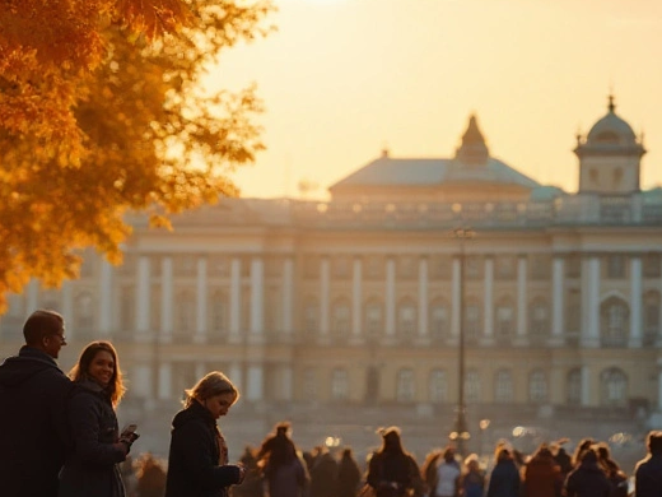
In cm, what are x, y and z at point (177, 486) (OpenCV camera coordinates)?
(-105, 162, 1697)

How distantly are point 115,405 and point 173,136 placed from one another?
64.6 feet

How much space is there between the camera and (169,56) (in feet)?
112

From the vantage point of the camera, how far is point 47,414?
52.2ft

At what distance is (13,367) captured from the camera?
1589cm

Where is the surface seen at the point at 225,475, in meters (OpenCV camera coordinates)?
(-0.71, 1.53, 16.72)

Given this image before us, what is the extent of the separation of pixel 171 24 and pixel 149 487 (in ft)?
119

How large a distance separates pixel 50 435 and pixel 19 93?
24.0 ft

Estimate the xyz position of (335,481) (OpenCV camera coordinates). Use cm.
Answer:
(8, 424, 4522)

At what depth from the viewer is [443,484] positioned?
1660 inches

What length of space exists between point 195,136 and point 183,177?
0.97m

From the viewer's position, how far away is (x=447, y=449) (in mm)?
43232

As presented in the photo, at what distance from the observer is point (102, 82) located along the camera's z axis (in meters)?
31.6

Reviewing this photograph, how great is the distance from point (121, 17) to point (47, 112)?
3.18 metres

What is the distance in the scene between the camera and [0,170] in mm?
31078

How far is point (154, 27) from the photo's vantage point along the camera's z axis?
17842 millimetres

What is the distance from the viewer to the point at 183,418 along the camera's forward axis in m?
17.0

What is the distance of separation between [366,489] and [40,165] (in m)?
6.06
